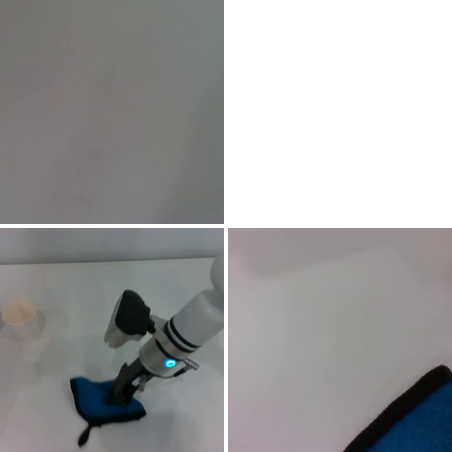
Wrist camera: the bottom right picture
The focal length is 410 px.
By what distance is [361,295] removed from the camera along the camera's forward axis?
9.26 inches

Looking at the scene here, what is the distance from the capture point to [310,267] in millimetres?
254

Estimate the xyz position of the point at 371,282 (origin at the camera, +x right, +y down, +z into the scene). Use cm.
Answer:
(1.8, -3.2, 23.5)

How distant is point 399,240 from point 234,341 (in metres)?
0.117

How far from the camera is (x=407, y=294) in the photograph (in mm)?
225

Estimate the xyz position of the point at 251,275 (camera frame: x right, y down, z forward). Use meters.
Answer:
(-0.058, -0.042, 0.270)

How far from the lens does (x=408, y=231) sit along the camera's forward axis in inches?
9.29

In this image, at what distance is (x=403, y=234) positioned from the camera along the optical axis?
0.236 meters

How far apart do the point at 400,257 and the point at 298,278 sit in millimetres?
64

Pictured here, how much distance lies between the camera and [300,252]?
26.0cm

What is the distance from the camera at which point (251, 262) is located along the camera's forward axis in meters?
0.273

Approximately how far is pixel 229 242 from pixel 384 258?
0.113 m

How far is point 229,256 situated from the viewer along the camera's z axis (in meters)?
0.281

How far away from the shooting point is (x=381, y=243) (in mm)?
240

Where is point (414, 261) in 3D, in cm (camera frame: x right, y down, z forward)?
(4.1, -4.3, 22.9)
